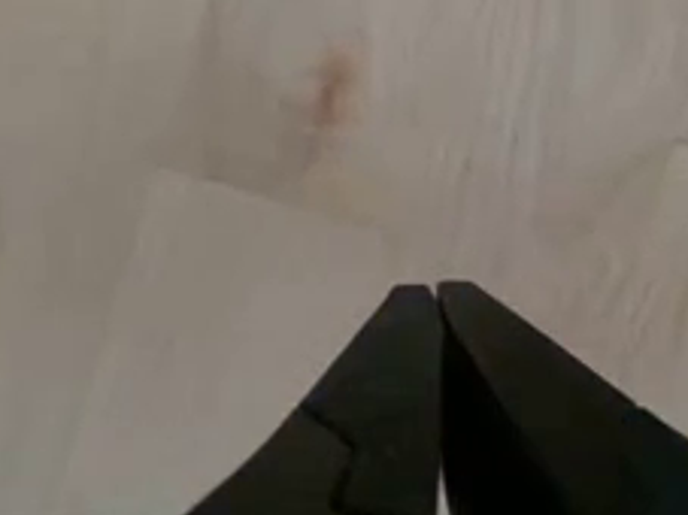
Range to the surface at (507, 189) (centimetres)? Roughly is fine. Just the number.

18

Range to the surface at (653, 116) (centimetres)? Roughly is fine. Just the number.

19

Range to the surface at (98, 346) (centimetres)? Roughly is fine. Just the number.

17

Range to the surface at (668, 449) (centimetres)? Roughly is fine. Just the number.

7

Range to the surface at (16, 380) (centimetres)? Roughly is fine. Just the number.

17

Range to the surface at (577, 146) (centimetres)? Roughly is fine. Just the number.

19

